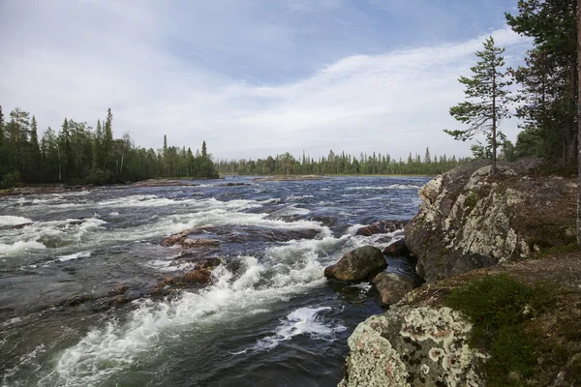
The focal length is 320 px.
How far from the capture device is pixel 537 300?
419 centimetres

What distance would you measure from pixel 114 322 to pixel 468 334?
9098 millimetres

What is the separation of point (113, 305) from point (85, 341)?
228cm

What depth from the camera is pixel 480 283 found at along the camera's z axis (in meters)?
4.64

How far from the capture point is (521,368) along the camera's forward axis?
11.4 ft

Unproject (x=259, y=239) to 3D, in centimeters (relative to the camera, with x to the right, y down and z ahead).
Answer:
(-184, 277, 1923)

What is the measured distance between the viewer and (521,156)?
51.3 m

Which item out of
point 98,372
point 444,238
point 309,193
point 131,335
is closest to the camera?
point 98,372

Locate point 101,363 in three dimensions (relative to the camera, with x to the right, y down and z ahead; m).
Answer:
(-4.28, 3.84, 7.22)

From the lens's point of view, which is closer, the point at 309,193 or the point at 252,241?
the point at 252,241

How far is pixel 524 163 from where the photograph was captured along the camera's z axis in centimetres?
1633

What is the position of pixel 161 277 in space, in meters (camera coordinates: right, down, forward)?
(-5.21, 3.37, 12.87)

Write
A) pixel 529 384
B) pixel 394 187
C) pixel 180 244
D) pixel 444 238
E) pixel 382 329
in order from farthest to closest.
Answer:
1. pixel 394 187
2. pixel 180 244
3. pixel 444 238
4. pixel 382 329
5. pixel 529 384

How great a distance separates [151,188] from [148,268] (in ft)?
208

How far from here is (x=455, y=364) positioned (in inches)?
156

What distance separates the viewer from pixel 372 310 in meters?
10.0

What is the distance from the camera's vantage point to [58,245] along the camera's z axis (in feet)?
61.0

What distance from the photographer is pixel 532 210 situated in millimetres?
9867

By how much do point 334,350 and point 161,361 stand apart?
4075 mm

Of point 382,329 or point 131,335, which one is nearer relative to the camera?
point 382,329

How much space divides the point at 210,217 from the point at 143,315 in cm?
1808

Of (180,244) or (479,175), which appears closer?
(479,175)

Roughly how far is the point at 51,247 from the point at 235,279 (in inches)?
493
